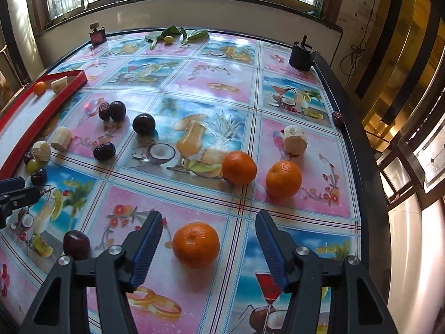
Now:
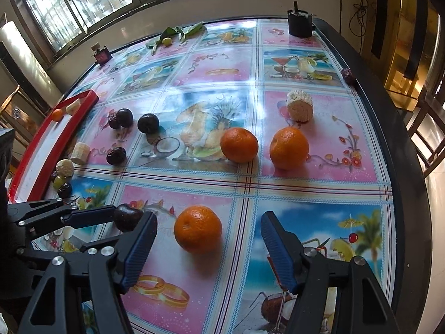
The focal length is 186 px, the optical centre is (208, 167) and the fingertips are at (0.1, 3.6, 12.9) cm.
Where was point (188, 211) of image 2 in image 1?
[189, 223]
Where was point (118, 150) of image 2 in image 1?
[108, 146]
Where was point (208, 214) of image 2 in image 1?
[208, 229]
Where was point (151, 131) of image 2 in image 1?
[145, 133]
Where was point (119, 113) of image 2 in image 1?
[113, 105]
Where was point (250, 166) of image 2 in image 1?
[245, 189]
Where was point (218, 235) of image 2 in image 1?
[215, 250]
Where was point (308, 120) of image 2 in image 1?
[298, 154]
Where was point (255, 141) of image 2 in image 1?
[255, 168]
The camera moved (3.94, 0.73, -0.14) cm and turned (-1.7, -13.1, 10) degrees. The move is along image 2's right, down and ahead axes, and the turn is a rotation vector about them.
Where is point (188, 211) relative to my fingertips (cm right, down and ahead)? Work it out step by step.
In image 1: (189, 223)
Lens distortion: small
Corrected for the turn = (189, 223) rotated by (1.7, 13.1, -10) degrees = (241, 216)
Disparity in x = 241 - 188 = 53 px
Pixels from centre = 241 - 208 = 33 px
Depth = (focal length * move right - pixels from centre * move ahead) / disparity = (186 * 3.94 - 33 * (-0.14)) / 53 = (732.84 - (-4.62)) / 53 = 737.46 / 53 = 13.9 cm
Right of the camera = (x - centre x) * depth / focal length = (188 - 208) * 13.9 / 186 = -1.5 cm
Down from the camera = (y - centre y) * depth / focal length = (211 - 167) * 13.9 / 186 = 3.3 cm
From the fingertips = (right, down, depth) - fingertips = (-1.5, 3.3, 13.9) - (0.1, 3.6, 12.9) = (-1.6, -0.3, 1.0) cm
Would the fingertips close on that exact spot? maybe
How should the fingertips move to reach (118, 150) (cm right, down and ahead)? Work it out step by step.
In image 1: (108, 146)
Lens distortion: noticeable, but triangulation still works here
Corrected for the turn = (108, 146) rotated by (1.7, 13.1, -10) degrees = (155, 155)
Disparity in x = 155 - 118 = 37 px
Pixels from centre = 155 - 208 = -53 px
Depth = (focal length * move right - pixels from centre * move ahead) / disparity = (186 * 3.94 - (-53) * (-0.14)) / 37 = (732.84 - 7.42) / 37 = 725.42 / 37 = 19.6 cm
Right of the camera: about -10.4 cm
Down from the camera: about -2.0 cm
From the fingertips = (right, down, depth) - fingertips = (-10.4, -2.0, 19.6) - (0.1, 3.6, 12.9) = (-10.5, -5.6, 6.7) cm
Would the fingertips close on that exact spot? no
